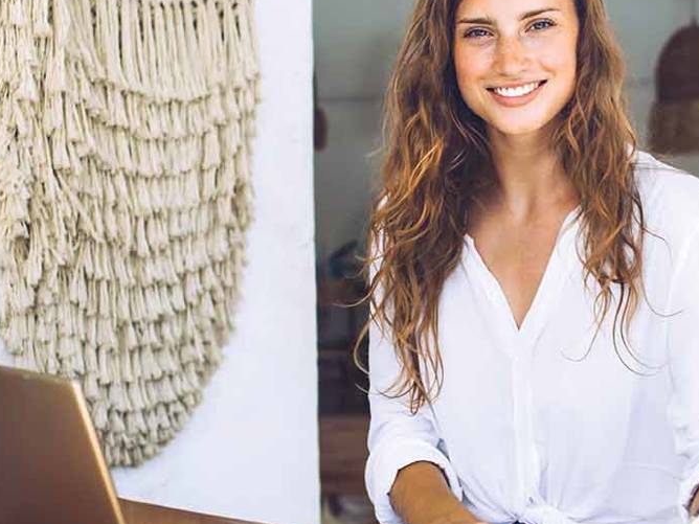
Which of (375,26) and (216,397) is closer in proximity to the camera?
(216,397)

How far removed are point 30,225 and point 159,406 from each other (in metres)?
0.37

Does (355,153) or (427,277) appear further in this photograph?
(355,153)

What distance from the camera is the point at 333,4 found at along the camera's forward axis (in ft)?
30.6

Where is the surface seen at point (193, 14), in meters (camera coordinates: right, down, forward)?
(-0.23, -0.37, 2.18)

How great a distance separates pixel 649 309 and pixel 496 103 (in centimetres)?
30

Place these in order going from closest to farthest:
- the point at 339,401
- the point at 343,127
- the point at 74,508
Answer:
the point at 74,508
the point at 339,401
the point at 343,127

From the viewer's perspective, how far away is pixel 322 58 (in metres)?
9.87

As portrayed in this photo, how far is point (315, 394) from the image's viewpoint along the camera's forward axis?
252 cm

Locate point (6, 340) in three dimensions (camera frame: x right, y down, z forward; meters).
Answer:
(-0.46, 0.10, 1.94)

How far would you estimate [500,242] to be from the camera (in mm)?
1742

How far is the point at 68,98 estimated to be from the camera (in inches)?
77.2

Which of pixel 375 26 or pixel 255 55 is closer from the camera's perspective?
pixel 255 55

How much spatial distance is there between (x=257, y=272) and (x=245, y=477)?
1.10ft

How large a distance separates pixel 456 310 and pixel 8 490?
2.22 feet

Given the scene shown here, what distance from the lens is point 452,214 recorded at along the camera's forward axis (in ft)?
5.76

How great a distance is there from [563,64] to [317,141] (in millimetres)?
5733

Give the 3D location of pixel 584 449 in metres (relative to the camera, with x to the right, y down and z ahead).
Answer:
(0.27, 0.21, 1.63)

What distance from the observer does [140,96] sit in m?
2.08

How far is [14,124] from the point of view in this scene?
1918mm

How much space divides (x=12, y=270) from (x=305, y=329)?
0.63 metres

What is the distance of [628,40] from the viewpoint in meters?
9.18

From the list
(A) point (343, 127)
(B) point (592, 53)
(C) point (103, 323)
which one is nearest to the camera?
(B) point (592, 53)
